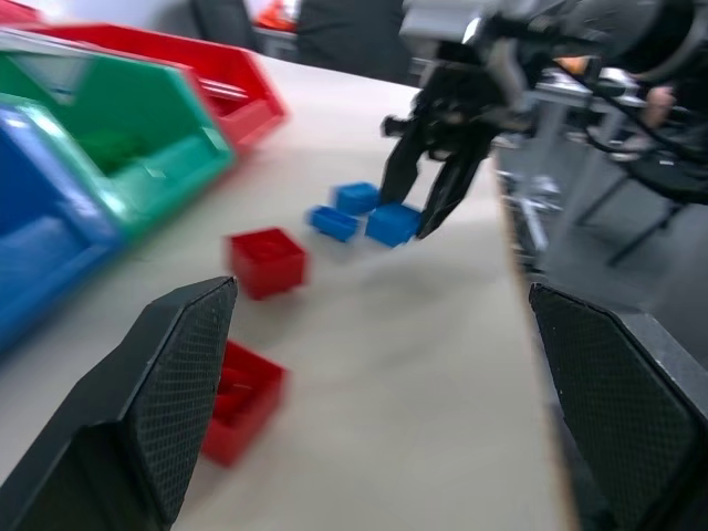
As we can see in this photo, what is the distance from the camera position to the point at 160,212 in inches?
8.70

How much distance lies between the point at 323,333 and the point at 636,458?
0.155m

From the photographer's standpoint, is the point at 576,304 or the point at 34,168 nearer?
the point at 576,304

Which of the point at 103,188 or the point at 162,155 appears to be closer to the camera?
the point at 103,188

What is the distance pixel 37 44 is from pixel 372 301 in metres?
0.263

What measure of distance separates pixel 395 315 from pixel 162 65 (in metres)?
0.211

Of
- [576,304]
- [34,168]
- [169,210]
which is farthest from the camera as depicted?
[169,210]

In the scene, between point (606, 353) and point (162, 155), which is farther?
point (162, 155)

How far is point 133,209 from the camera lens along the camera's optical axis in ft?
0.659

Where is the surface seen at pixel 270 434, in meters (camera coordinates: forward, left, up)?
(0.159, 0.031, -0.061)

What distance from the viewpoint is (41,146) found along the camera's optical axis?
0.561 ft

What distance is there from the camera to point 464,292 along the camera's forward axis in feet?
0.838

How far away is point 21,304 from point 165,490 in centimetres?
12.1

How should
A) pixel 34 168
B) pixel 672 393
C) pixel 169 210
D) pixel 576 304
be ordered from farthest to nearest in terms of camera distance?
1. pixel 169 210
2. pixel 34 168
3. pixel 576 304
4. pixel 672 393

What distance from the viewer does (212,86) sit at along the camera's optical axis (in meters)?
0.337

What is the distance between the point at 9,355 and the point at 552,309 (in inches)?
7.76

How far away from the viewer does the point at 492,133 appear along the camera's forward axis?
0.855ft

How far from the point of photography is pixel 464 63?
224mm

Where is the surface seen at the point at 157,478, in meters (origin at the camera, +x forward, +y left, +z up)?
(0.062, 0.029, -0.031)

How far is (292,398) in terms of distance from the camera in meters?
0.174

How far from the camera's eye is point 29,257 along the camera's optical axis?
0.155 meters

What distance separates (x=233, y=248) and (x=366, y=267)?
81 mm

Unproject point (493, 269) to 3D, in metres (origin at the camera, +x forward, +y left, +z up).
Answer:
(0.281, -0.090, -0.001)
